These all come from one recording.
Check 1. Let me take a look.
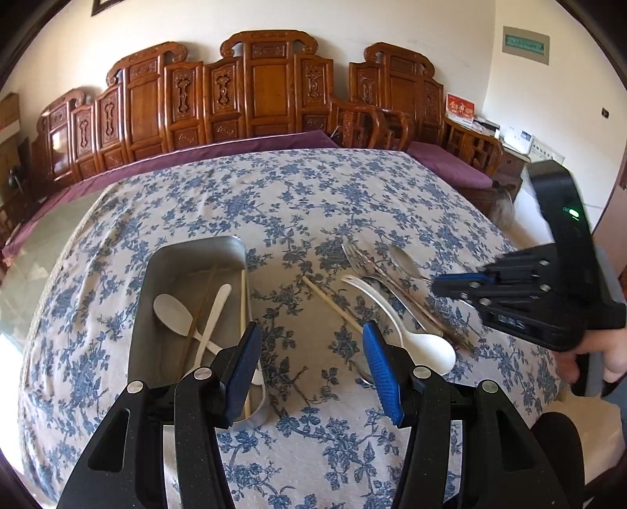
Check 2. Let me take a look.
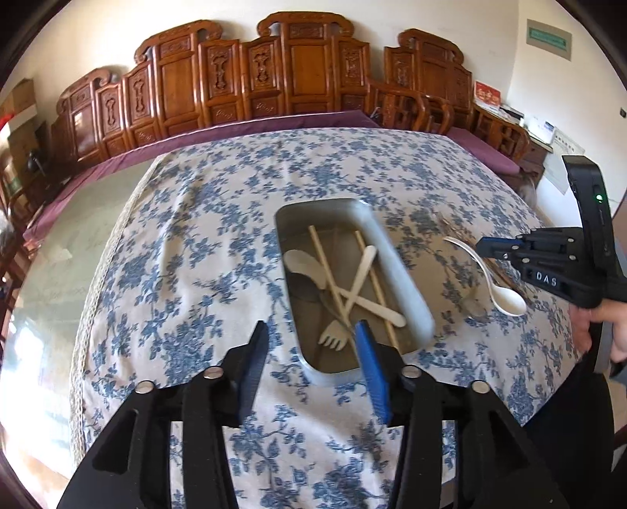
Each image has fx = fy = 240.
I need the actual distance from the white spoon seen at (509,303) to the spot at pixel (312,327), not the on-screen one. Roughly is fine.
I get 0.28 m.
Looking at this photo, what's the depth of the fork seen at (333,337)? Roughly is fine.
I'd estimate 0.24 m.
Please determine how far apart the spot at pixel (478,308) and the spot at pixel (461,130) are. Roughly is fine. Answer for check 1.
approx 1.57 m
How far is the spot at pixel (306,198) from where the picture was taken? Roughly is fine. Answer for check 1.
The camera is 0.45 m from the spot at pixel (306,198).
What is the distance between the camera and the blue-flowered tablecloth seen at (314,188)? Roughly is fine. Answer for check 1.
Close to 0.48 m.
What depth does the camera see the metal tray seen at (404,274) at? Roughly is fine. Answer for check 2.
0.24 m or so.
